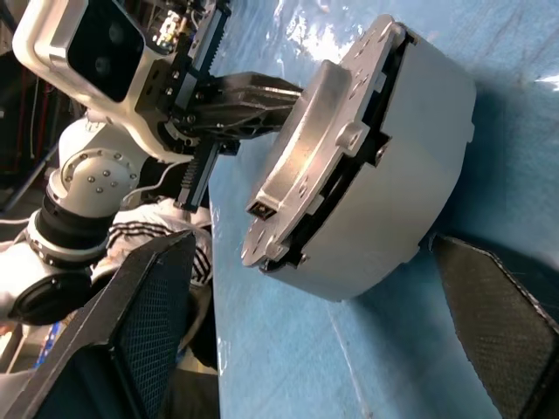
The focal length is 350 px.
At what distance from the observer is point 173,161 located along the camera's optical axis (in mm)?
211

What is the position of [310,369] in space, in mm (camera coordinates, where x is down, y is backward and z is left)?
(66, -141, -15)

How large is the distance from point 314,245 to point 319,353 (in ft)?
0.24

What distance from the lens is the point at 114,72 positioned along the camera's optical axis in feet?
0.53

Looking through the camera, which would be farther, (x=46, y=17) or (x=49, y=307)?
(x=49, y=307)

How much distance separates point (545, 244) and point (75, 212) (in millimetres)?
283

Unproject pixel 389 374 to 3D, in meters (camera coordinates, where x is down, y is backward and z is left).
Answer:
(0.051, -0.106, -0.036)

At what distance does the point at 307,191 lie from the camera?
82 mm

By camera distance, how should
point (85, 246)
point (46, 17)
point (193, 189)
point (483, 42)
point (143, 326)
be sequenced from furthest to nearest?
point (85, 246)
point (193, 189)
point (46, 17)
point (483, 42)
point (143, 326)

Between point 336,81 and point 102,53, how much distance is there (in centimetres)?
11.6

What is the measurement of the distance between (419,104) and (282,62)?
0.770 feet

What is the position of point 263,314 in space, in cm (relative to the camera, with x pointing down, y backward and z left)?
(5.8, -19.1, 0.6)

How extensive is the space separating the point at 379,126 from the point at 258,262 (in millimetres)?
47

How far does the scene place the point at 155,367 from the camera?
70 mm

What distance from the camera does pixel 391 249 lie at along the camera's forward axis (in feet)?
0.28

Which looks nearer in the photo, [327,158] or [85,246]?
[327,158]

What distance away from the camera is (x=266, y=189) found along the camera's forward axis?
0.10 m

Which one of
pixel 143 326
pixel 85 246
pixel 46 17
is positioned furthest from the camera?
pixel 85 246

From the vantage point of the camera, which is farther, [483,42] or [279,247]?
[483,42]

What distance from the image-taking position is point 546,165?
0.08 meters

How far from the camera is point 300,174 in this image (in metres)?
0.09

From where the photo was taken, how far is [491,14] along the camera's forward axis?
11.1 cm

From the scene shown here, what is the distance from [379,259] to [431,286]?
25 mm
